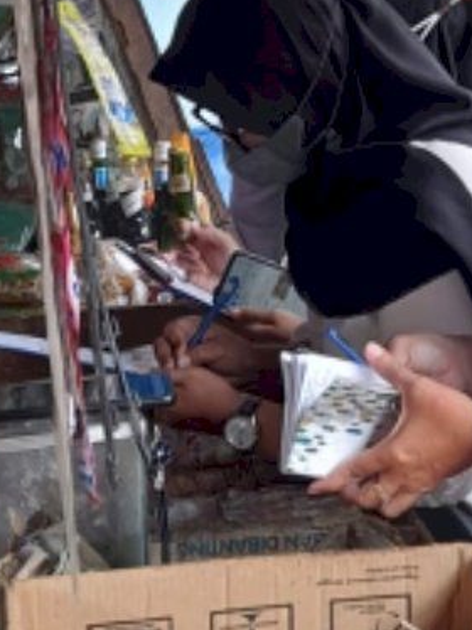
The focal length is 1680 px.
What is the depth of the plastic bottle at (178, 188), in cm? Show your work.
Edge pixels: (179, 131), (179, 243)
Physical size: about 29.5 cm
Size in the image = 243 - 131 = 112 px
Distance = focal length * physical size / size in the image = 1680 * 29.5 / 112 = 442.5 cm
